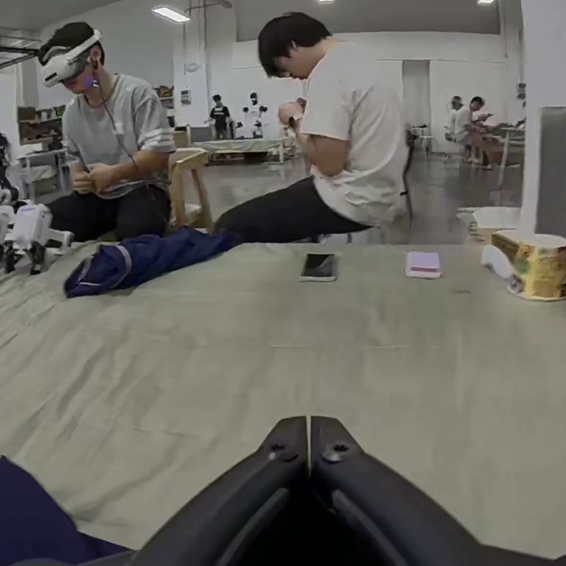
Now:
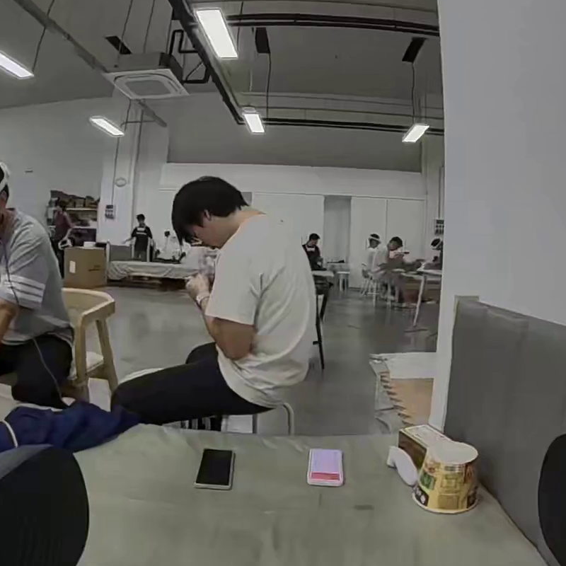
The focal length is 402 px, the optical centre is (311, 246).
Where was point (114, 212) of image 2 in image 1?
[190, 97]
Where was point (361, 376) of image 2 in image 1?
[448, 227]
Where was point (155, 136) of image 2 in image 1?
[221, 19]
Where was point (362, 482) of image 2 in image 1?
[459, 275]
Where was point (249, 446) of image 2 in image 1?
[349, 251]
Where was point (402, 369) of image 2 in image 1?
[489, 220]
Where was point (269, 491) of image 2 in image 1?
[372, 281]
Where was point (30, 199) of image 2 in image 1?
hidden
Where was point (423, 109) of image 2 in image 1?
out of view
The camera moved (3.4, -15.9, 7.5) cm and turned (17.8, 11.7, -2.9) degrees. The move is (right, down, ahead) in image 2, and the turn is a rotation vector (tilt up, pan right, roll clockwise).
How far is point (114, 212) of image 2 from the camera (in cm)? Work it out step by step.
In image 1: (190, 97)
Lens distortion: too large to triangulate
Depth ≈ 844.3 cm
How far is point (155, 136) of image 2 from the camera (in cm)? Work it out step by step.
In image 1: (221, 19)
Lens distortion: too large to triangulate
Depth ≈ 859.8 cm
